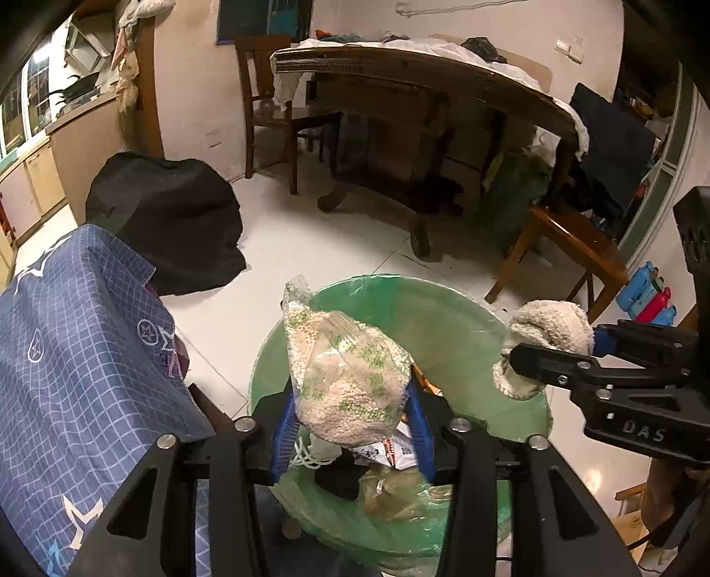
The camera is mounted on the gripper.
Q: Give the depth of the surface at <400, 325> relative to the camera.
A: about 28.4 cm
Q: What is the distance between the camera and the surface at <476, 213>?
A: about 130.8 cm
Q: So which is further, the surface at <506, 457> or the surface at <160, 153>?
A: the surface at <160, 153>
